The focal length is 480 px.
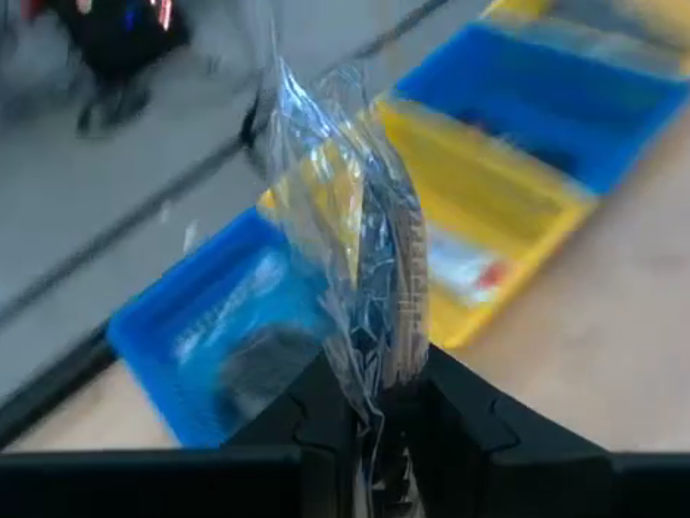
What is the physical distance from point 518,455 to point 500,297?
0.197m

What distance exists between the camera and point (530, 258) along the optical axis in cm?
24.5

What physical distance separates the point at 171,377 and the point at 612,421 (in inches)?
9.35

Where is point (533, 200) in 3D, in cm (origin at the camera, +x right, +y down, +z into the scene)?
(11.0, -3.4, 28.2)

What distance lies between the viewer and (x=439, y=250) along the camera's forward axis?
0.311 meters

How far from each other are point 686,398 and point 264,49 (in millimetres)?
2301

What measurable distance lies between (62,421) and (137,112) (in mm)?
2133

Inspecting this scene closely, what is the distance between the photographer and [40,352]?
148.9cm

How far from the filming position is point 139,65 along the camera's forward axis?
2.329 metres

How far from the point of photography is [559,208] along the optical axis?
0.264 meters

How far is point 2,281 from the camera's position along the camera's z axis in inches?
67.04

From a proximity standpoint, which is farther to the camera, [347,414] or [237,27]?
[237,27]

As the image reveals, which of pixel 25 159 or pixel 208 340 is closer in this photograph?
pixel 208 340

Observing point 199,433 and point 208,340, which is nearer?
point 199,433

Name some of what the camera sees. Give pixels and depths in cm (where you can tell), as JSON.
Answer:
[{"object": "clear-wrapped dark disc", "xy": [371, 312]}, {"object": "yellow bin", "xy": [481, 217], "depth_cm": 32.4}]

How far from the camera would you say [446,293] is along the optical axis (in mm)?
304

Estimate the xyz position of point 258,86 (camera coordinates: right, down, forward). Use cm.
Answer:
(-37.8, -75.0, 206.6)

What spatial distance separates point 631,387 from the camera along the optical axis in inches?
9.98
